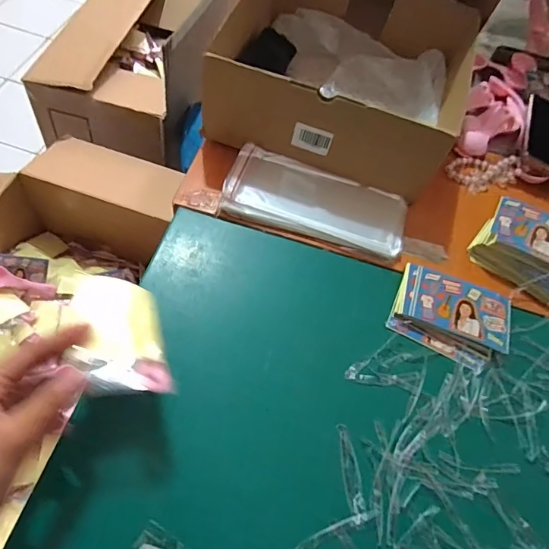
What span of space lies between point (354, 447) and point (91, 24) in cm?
107.0

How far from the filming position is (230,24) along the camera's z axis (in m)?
0.605

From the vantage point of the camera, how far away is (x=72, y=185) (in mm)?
824

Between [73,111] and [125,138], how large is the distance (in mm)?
124

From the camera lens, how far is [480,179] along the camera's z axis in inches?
21.04

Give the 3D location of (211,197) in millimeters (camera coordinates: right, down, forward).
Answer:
(-69, -83, 468)

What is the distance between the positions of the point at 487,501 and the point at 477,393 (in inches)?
3.41

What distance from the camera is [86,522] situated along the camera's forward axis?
305 mm

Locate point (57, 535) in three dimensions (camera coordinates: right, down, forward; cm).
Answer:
(-15.0, 18.1, 29.4)

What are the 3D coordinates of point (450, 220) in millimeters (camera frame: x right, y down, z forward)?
(198, -62, 505)

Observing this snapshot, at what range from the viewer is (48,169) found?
0.811 m

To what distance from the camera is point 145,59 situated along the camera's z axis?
1.114m

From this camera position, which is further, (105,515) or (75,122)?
(75,122)

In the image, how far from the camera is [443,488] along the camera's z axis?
34.6 cm

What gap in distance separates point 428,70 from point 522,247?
0.285 meters

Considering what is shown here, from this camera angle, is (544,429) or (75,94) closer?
(544,429)

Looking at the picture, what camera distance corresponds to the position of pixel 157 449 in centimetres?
33.2

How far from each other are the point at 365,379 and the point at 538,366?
0.167 m

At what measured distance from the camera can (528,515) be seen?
1.123 ft

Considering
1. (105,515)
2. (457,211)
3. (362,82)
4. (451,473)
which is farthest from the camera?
(362,82)

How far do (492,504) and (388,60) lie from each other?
0.531 m

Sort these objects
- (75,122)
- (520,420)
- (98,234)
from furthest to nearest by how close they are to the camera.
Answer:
(75,122) → (98,234) → (520,420)

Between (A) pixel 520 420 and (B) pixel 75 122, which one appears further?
(B) pixel 75 122
